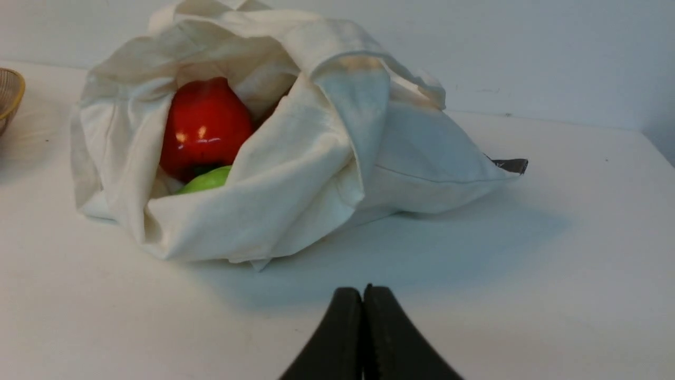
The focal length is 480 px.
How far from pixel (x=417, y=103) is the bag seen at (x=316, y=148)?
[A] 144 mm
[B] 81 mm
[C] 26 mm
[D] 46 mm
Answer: B
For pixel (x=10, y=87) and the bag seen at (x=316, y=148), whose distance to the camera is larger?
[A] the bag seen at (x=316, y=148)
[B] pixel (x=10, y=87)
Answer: B
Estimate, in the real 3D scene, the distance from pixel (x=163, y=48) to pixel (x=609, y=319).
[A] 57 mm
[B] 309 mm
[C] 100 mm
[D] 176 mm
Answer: B
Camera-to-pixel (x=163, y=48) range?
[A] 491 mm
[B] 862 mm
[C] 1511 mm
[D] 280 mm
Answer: D
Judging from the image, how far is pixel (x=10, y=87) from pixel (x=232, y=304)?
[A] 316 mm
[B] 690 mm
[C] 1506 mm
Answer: A
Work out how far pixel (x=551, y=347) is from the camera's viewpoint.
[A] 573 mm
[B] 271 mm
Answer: B
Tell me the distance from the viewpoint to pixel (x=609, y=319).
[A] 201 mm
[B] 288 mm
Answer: B
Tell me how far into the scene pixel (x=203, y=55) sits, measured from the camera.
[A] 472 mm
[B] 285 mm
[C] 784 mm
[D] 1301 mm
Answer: B
